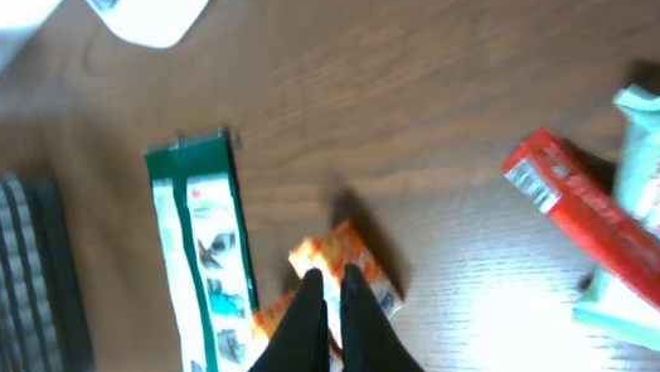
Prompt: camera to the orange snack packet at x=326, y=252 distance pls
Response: About 280 mm.

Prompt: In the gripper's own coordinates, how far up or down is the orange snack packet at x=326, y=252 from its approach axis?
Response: Down 108 mm.

